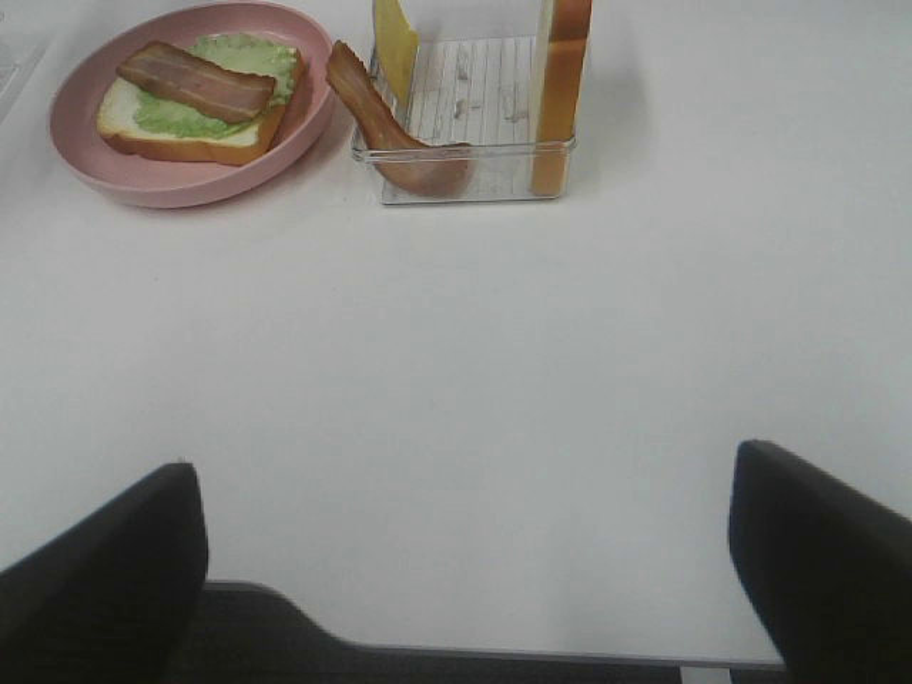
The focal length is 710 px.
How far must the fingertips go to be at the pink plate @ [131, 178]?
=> 17.6 inches
